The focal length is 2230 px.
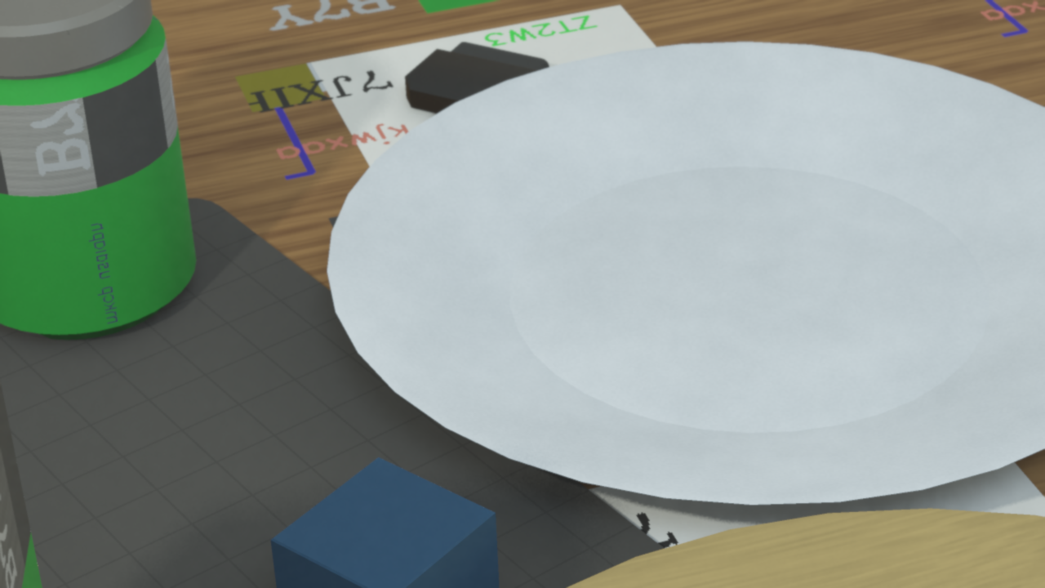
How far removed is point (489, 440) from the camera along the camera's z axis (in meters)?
0.534

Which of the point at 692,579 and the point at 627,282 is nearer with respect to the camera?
the point at 692,579

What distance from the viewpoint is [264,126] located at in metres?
0.708

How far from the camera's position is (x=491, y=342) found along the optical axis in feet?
1.940

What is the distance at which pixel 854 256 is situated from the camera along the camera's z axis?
0.626 m

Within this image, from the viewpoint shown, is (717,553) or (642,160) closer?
(717,553)

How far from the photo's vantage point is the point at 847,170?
663 millimetres

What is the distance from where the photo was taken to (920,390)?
573 millimetres

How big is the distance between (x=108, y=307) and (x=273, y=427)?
0.062 meters

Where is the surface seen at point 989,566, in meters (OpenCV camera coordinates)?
(0.104, 0.060, 0.495)

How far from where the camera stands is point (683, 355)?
0.589m

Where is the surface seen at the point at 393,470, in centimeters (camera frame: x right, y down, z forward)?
(-2.9, 4.0, 50.6)

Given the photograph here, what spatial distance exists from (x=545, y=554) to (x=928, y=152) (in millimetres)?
204

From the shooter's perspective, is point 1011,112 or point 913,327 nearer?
point 913,327

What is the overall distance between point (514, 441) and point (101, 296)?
13.0 cm

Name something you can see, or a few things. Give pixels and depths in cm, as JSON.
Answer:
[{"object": "plug", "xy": [464, 74], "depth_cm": 71.3}]

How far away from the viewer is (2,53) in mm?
556

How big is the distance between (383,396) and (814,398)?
11.2cm
